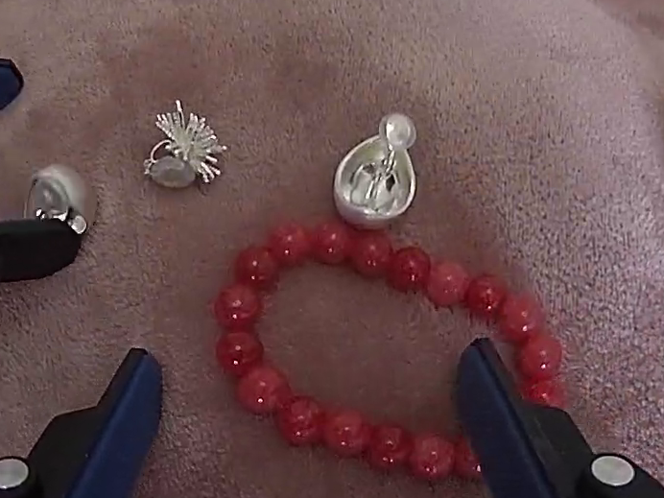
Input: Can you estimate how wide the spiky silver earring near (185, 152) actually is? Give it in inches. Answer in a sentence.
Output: The spiky silver earring near (185, 152) is roughly 0.7 in across.
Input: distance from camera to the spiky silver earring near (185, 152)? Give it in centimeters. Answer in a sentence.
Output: The spiky silver earring near (185, 152) appears at a camera distance of 13.9 cm.
